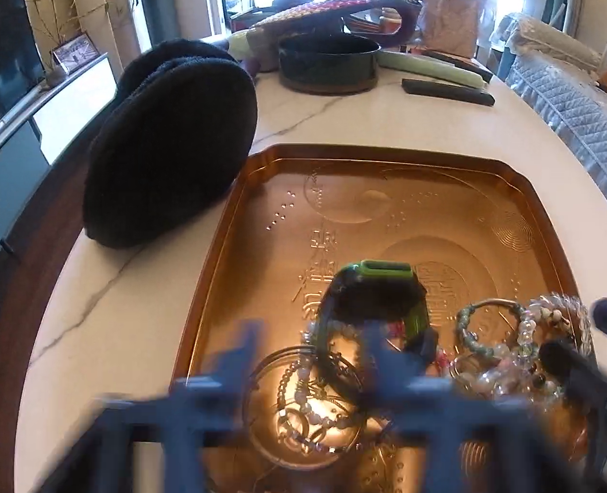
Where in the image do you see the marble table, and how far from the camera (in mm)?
(142, 289), 181 mm

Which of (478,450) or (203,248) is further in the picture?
(203,248)

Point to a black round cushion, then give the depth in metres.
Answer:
(171, 140), 0.147 metres

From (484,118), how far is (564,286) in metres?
0.27

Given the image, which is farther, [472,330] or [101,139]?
[472,330]

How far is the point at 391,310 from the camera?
0.477 feet

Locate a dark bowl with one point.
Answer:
(330,63)

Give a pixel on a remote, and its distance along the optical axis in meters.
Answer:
(448, 92), 0.349 meters

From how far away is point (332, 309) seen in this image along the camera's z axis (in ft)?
0.48

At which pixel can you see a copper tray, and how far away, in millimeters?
(233, 221), 207 millimeters

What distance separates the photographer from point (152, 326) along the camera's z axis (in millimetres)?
164

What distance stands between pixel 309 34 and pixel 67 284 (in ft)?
1.47

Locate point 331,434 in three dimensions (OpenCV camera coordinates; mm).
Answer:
(13, 92, 123)

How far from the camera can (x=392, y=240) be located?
19.7 cm

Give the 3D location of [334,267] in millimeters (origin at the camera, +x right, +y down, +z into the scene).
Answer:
(19, 13, 185)

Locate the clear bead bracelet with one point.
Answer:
(561,308)

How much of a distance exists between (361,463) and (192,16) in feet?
7.03

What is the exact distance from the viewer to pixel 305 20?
13.08 inches

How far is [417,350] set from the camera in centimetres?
13.0

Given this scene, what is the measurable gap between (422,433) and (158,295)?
0.17 metres

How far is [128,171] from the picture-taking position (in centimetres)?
13.7

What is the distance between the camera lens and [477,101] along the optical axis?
0.35 metres

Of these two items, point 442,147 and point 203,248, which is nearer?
point 203,248
